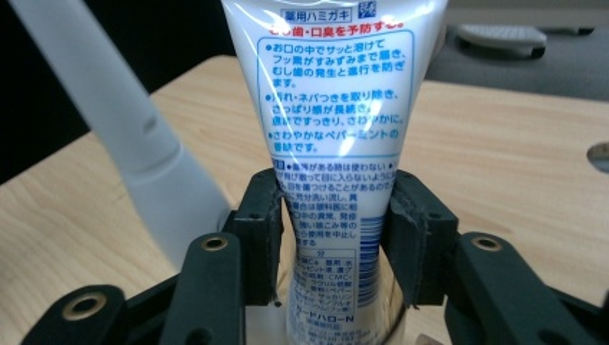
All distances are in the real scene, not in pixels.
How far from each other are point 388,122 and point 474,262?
0.128 ft

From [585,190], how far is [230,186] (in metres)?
0.280

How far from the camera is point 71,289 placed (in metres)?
0.237

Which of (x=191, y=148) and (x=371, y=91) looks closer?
(x=371, y=91)

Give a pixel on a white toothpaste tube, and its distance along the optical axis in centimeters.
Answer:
[333, 108], 8.3 centimeters

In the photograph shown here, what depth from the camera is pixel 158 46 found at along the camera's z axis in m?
1.035

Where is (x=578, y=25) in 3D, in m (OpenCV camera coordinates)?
(0.851, -0.459, 0.961)

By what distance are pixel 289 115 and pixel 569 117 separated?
0.315m

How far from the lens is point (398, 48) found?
78mm

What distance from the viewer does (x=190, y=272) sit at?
6.2 cm

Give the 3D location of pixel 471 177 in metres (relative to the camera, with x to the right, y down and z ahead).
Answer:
(0.135, 0.003, 0.249)

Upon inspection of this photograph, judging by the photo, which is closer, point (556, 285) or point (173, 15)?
point (556, 285)

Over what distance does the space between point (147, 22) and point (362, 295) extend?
3.768 ft

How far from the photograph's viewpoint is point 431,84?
35.9 centimetres

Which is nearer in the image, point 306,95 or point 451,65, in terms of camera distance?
point 306,95

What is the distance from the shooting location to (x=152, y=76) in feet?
3.440

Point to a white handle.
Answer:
[135,144]

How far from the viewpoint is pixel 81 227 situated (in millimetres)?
285

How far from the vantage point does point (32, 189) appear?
1.135 feet
